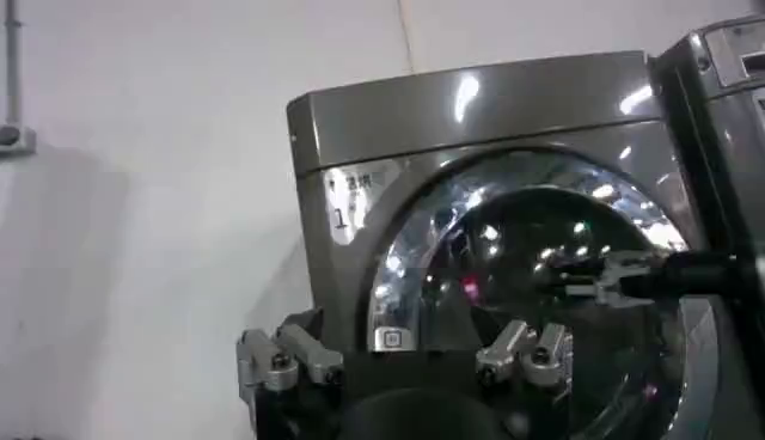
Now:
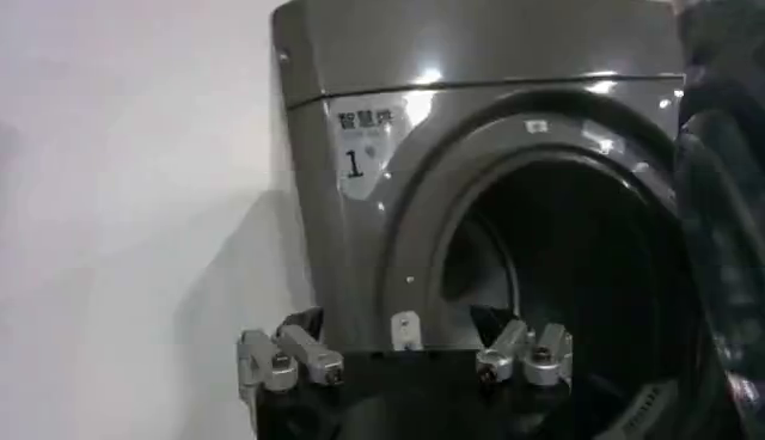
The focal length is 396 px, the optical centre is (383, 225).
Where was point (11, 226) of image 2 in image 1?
[130, 248]
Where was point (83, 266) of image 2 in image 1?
[176, 278]
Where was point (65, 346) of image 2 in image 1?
[165, 340]
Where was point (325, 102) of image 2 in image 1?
[322, 172]
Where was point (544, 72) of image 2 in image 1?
[505, 131]
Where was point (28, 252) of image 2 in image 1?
[140, 268]
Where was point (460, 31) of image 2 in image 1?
[431, 105]
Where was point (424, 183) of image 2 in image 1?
[397, 230]
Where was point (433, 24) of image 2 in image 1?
[408, 102]
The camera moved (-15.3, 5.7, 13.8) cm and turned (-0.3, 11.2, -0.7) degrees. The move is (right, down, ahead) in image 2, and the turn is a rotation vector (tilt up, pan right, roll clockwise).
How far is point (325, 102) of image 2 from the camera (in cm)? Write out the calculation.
Match in image 1: (322, 172)
Lens distortion: small
Corrected for the turn = (322, 172) rotated by (0.3, -11.2, 0.7) degrees = (240, 166)
Shift in x = 240 - 325 = -85 px
Pixels from centre = 240 - 383 = -143 px
Depth = (focal length * move right - pixels from centre * move ahead) / shift = (396 * (-15.3) - (-143) * 13.8) / (-85) = (-6058.8 - (-1973.4)) / (-85) = -4085.4 / (-85) = 48.1 cm
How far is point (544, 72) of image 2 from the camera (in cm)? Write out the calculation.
Match in image 1: (505, 131)
Lens distortion: small
Corrected for the turn = (505, 131) rotated by (0.3, -11.2, 0.7) degrees = (425, 134)
Shift in x = 425 - 544 = -119 px
Pixels from centre = 425 - 383 = 42 px
Depth = (focal length * move right - pixels from centre * move ahead) / shift = (396 * (-15.3) - 42 * 13.8) / (-119) = (-6058.8 - 579.6) / (-119) = -6638.4 / (-119) = 55.8 cm
